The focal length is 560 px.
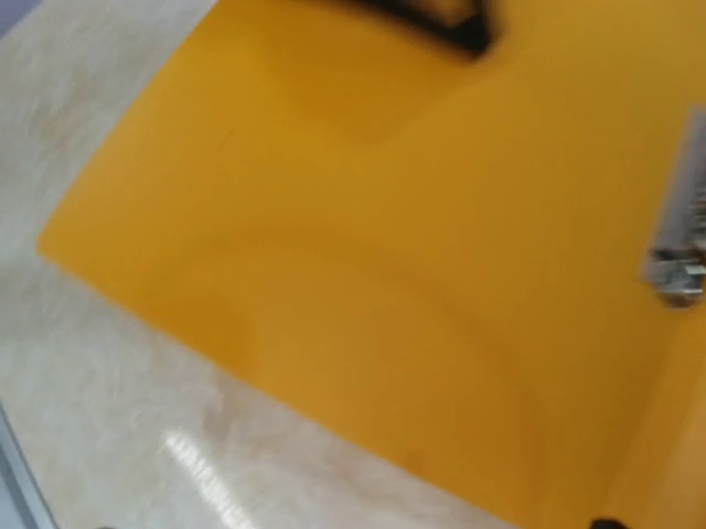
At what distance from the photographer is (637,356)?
0.749ft

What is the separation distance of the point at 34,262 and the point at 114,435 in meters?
0.152

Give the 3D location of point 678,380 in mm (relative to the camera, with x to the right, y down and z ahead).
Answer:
(144, 50, 221)

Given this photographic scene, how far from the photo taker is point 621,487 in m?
0.212

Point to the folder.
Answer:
(386, 243)

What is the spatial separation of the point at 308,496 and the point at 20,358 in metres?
0.219

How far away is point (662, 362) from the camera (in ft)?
0.744

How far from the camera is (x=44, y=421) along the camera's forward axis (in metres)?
0.309

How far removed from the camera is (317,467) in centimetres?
25.5

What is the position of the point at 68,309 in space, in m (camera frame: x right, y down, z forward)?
(-0.179, 0.028, 0.339)

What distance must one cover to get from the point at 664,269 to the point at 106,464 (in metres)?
0.302

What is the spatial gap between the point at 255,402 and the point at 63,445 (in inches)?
4.98

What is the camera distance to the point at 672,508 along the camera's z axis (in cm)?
20.1

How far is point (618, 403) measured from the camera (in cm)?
22.3

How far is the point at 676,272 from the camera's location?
23.4 cm

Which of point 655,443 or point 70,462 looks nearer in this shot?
point 655,443

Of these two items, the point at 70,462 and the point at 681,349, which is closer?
the point at 681,349
